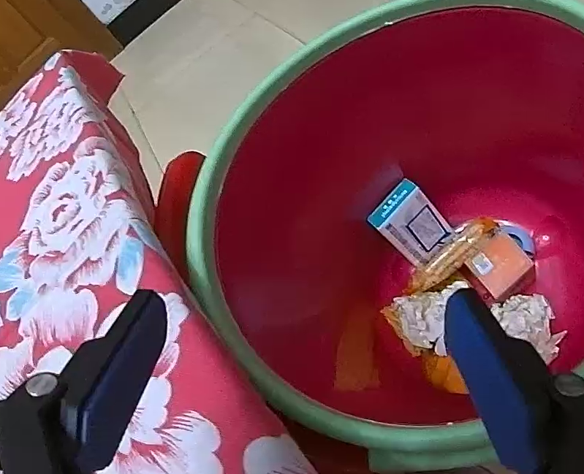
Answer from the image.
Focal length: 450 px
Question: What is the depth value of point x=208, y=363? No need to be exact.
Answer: 16 centimetres

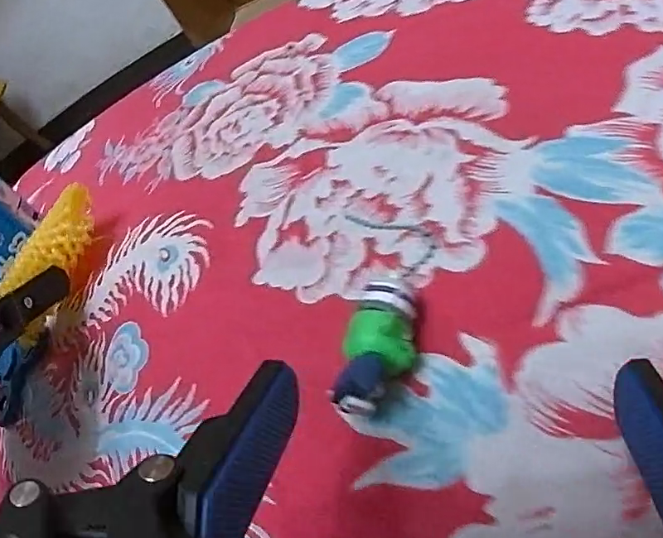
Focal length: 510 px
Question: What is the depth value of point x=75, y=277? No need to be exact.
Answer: 30 centimetres

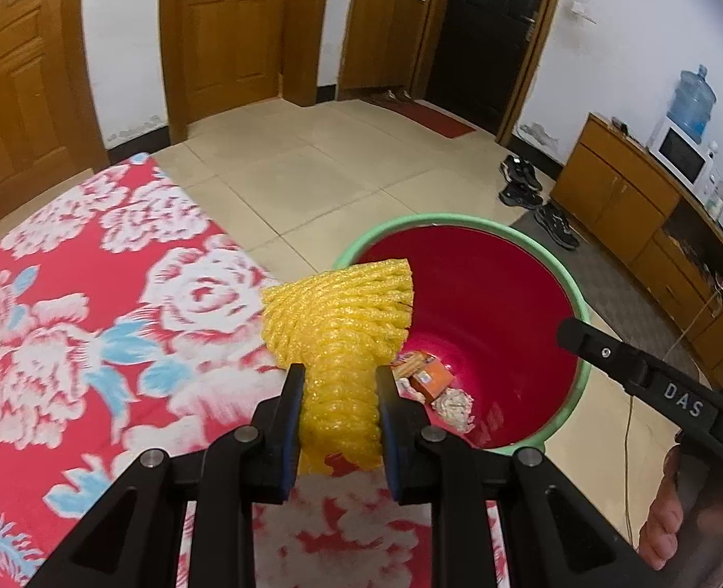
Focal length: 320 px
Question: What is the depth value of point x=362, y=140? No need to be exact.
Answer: 156 centimetres

